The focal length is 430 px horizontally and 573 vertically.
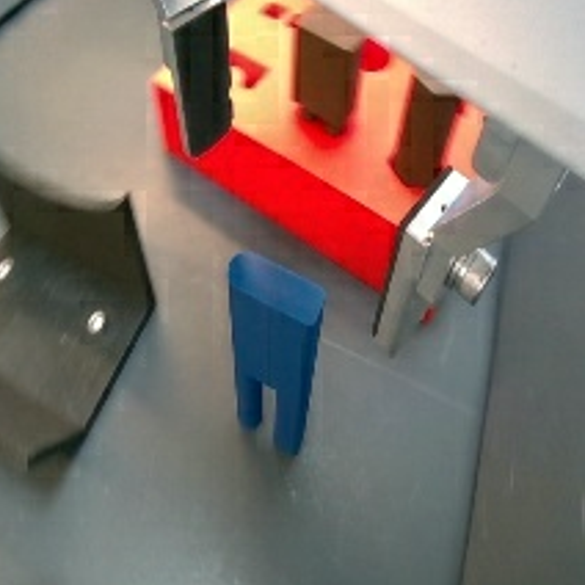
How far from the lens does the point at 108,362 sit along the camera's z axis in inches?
9.94

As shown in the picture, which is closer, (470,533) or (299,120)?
(470,533)

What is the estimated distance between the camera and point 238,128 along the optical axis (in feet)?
0.94

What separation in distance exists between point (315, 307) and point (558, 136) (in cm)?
10.5

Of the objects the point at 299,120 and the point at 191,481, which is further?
the point at 299,120

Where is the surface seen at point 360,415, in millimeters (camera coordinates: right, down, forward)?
(40, 54, 255)

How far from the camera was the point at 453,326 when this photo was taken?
286mm

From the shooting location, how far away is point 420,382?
267mm

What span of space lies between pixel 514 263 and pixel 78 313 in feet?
0.94

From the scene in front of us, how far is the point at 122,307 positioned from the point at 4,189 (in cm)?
9.2

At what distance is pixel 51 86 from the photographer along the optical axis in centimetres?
38.0

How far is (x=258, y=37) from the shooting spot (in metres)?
0.34

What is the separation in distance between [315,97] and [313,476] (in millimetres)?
173

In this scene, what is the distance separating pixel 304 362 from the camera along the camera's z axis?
0.582ft

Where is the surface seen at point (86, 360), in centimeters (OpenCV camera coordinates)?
(-12.4, 3.1, 25.2)

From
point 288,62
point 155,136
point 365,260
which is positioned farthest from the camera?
point 155,136

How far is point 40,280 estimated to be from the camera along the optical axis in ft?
0.91

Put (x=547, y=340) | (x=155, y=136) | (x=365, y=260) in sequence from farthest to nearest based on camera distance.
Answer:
(x=155, y=136), (x=365, y=260), (x=547, y=340)

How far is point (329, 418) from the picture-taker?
0.25 meters

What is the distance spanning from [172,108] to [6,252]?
138 millimetres

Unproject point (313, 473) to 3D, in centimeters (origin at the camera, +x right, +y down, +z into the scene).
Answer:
(1.1, 7.5, 23.8)

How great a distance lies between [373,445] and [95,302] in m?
0.18

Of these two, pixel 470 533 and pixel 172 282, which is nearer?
pixel 470 533
